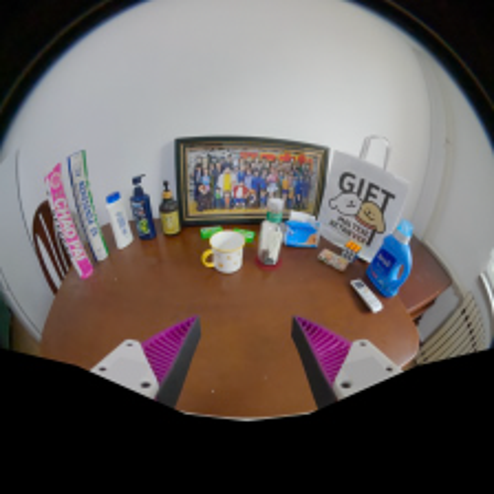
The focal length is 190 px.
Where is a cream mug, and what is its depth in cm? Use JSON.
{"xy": [223, 261], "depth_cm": 51.4}
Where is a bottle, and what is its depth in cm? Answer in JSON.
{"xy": [382, 270], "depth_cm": 49.3}
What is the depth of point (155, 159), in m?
0.638
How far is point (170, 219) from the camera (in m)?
0.627
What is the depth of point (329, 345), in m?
0.098
